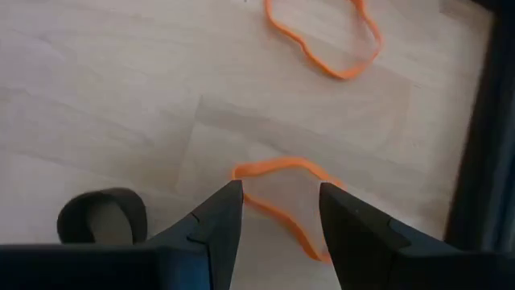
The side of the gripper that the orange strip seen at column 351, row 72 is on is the right.
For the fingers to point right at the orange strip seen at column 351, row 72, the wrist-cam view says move up.
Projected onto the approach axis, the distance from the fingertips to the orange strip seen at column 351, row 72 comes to 47 millimetres.
